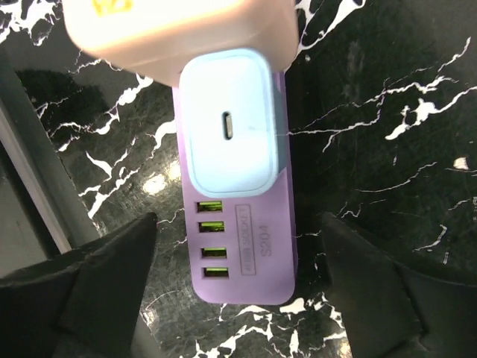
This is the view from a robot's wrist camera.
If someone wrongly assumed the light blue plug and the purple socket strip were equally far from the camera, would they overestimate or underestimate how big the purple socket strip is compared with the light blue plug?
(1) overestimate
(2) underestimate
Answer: 2
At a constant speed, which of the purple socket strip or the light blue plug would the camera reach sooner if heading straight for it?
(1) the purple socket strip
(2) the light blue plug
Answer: 2
